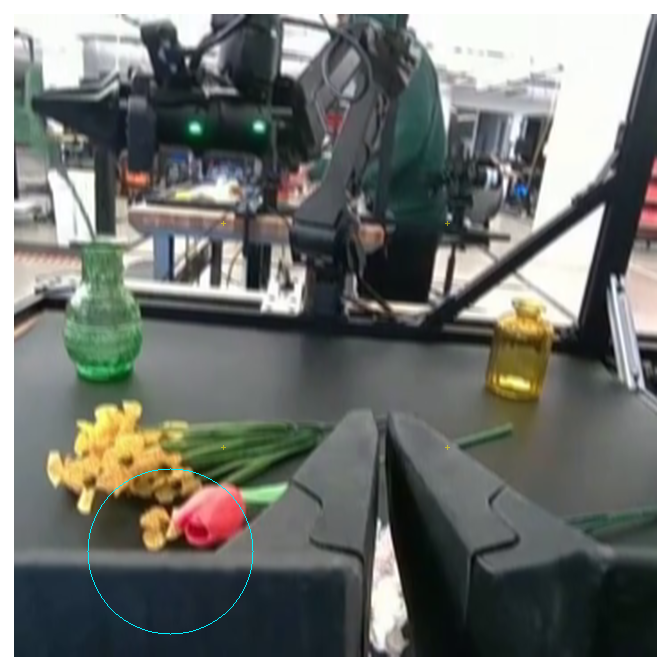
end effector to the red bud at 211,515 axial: 194 millimeters.
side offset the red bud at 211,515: 83 millimeters left.
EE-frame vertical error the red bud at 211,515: 161 millimeters down.
